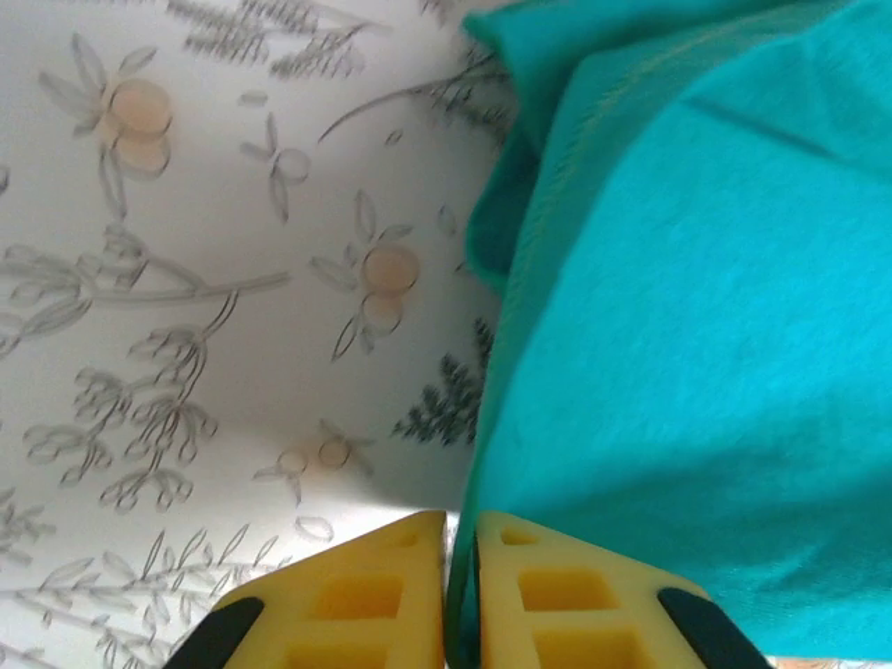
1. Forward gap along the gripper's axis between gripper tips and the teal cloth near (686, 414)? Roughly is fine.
3 cm
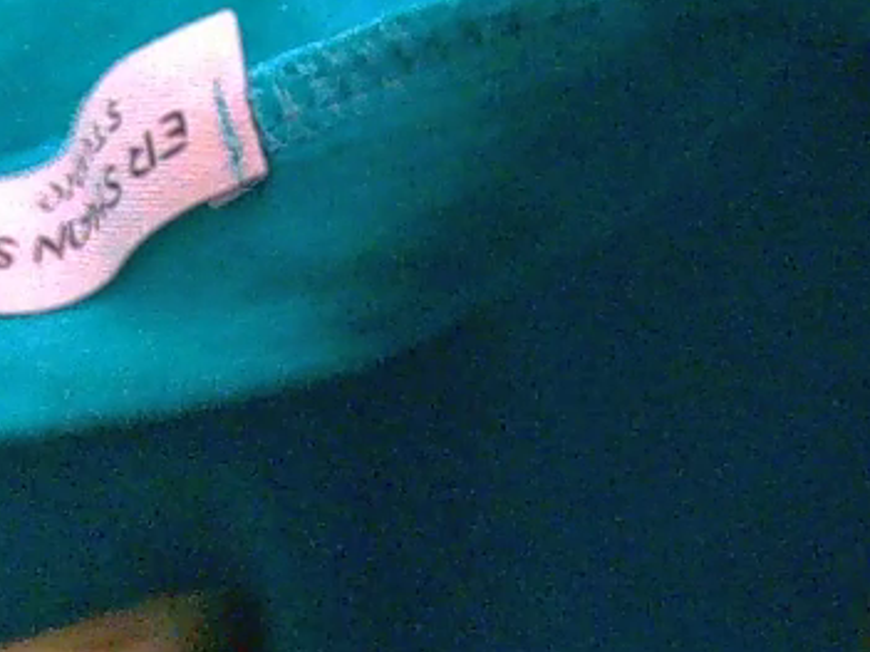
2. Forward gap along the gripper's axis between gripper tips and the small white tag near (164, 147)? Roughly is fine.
2 cm
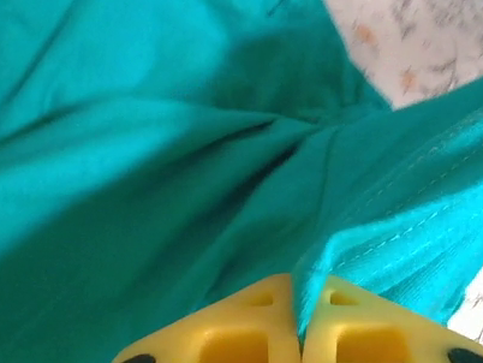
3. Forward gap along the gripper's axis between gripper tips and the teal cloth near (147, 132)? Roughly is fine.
10 cm
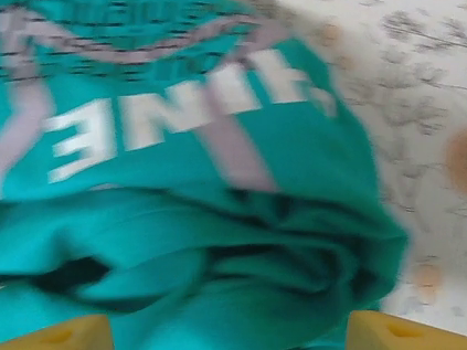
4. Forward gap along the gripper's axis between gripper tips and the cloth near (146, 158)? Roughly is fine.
7 cm
